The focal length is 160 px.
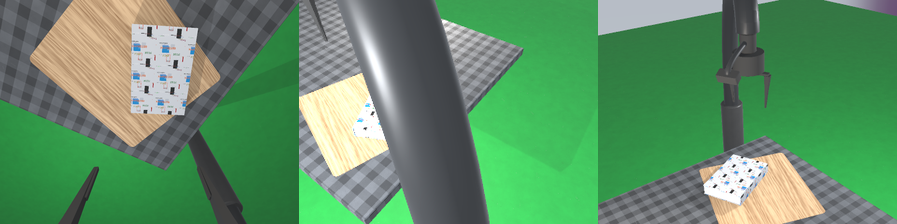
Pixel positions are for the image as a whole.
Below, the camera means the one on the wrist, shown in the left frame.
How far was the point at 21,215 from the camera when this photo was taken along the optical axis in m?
1.70

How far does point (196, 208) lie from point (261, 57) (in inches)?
60.00

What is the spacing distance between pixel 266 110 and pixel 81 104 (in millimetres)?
1355

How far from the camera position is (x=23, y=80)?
361 mm

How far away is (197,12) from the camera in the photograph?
1.025 ft

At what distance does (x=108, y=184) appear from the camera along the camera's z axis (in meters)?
1.53

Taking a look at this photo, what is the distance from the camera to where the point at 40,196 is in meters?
1.58

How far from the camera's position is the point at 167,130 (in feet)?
1.38

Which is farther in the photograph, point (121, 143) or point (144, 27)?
point (121, 143)

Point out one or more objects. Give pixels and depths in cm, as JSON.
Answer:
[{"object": "book", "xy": [161, 68], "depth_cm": 32.5}]

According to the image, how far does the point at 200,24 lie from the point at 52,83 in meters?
0.34

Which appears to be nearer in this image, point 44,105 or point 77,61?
point 77,61

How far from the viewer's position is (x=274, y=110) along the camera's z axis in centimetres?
123.5

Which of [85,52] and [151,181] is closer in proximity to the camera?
[85,52]

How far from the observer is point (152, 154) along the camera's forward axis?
1.484 feet

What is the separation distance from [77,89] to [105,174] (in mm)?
1286

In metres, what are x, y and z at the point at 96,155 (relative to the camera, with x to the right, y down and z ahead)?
(-0.450, 0.376, 1.388)

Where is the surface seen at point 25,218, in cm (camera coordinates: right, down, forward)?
(-130.8, 112.8, 171.4)
